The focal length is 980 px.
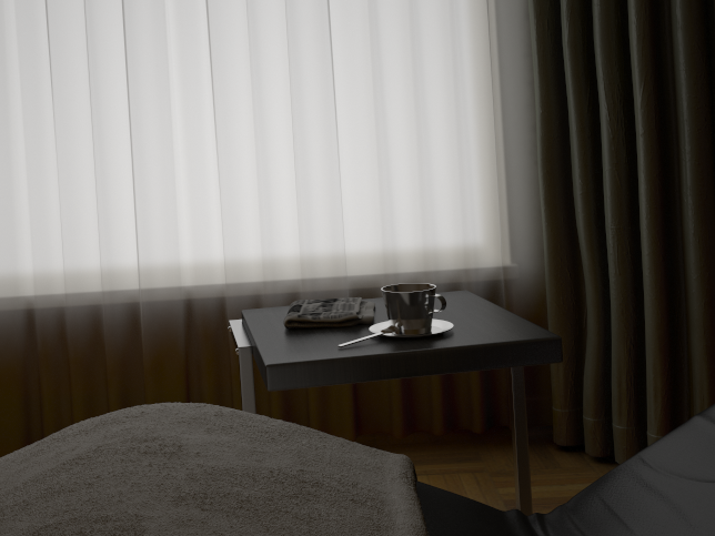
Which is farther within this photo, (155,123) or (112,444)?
(155,123)

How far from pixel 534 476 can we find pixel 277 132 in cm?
110

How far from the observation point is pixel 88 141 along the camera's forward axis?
2638mm

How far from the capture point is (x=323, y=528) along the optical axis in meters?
1.10

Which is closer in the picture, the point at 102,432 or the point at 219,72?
the point at 102,432

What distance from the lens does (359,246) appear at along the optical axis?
2724mm

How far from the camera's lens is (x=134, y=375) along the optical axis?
8.99ft

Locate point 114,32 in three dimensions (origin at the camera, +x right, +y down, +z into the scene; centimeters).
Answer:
(-66, -64, 260)

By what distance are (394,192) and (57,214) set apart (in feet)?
3.06

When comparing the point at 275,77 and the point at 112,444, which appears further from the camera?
the point at 275,77

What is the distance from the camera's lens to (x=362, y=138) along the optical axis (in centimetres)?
268

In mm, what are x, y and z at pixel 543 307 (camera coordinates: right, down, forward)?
(504, 105, 2747)

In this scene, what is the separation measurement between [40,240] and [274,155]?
68 cm

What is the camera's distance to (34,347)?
8.95ft

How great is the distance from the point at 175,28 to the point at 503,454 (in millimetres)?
1443

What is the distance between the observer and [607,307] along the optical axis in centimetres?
256

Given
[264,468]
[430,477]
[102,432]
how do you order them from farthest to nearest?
[430,477] > [102,432] > [264,468]

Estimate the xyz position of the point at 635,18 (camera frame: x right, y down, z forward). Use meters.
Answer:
(0.65, -0.59, 2.31)

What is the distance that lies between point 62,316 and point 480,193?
3.95 feet

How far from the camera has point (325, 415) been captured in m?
2.74

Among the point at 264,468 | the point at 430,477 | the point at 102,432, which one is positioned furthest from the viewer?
the point at 430,477

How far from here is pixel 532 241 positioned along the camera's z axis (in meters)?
2.72

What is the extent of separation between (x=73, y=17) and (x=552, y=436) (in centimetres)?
176
